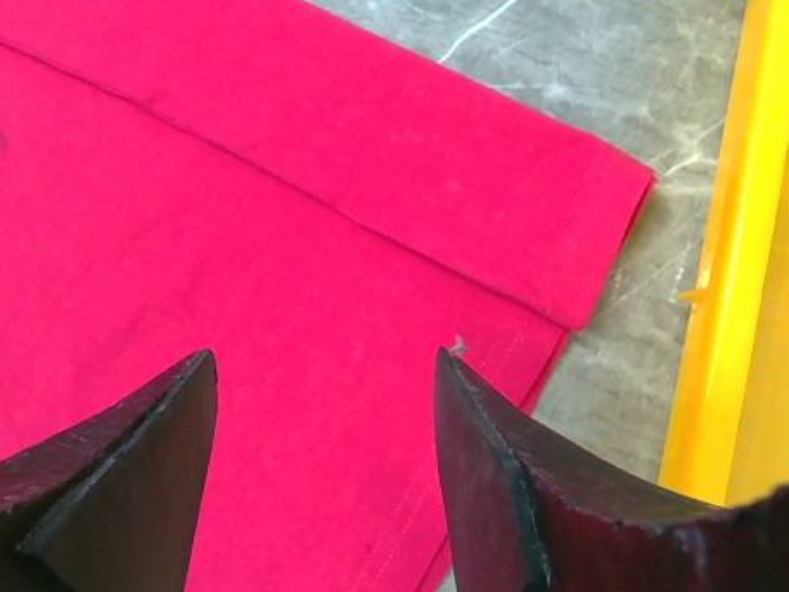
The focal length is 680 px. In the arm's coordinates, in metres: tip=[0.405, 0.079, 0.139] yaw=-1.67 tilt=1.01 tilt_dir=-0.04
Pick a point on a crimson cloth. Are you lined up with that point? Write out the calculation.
Crimson cloth: at (83, 158)
Where the gripper would land if lowered vertically: (368, 372)
Offset right in the picture ≈ -0.124 m
Offset up in the picture ≈ 0.092 m
Picture right, in the arm's axes = (cos(yaw), sin(yaw)) = (cos(-1.67), sin(-1.67)) = (-0.099, -0.995)
Picture up, in the arm's axes = (-sin(yaw), cos(yaw)) = (0.995, -0.099)
Move = offset right · picture right + offset up · picture up = -0.124 · (-0.099, -0.995) + 0.092 · (0.995, -0.099) = (0.104, 0.114) m
Goal = tip + move = (0.405, 0.079) + (0.104, 0.114) = (0.509, 0.193) m
Distance to move = √(0.104² + 0.114²) = 0.154 m
Lined up (within 0.02 m)? 0.154 ≥ 0.02, so no
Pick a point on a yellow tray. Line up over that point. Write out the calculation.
Yellow tray: at (779, 400)
Where the gripper would land if lowered vertically: (368, 372)
Offset right in the picture ≈ 0.155 m
Offset up in the picture ≈ -0.012 m
Picture right, in the arm's axes = (cos(yaw), sin(yaw)) = (cos(-1.67), sin(-1.67)) = (-0.099, -0.995)
Picture up, in the arm's axes = (-sin(yaw), cos(yaw)) = (0.995, -0.099)
Move = offset right · picture right + offset up · picture up = 0.155 · (-0.099, -0.995) + (-0.012) · (0.995, -0.099) = (-0.027, -0.153) m
Goal = tip + move = (0.405, 0.079) + (-0.027, -0.153) = (0.378, -0.074) m
Distance to move = √((-0.027)² + (-0.153)²) = 0.155 m
Lined up already (within 0.02 m)? 0.155 ≥ 0.02, so no
